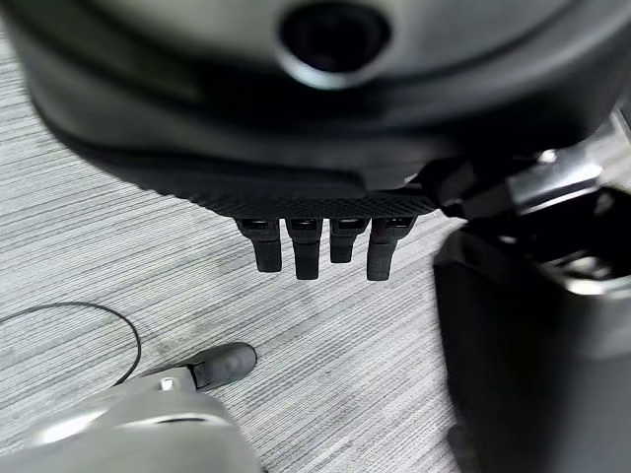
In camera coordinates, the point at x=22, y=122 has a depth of 0.528 m.
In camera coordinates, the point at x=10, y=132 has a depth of 0.518 m.
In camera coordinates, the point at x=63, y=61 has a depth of 0.047 m.
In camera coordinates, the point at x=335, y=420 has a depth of 0.624 m.
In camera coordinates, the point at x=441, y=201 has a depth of 0.071 m.
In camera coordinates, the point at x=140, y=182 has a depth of 0.071 m.
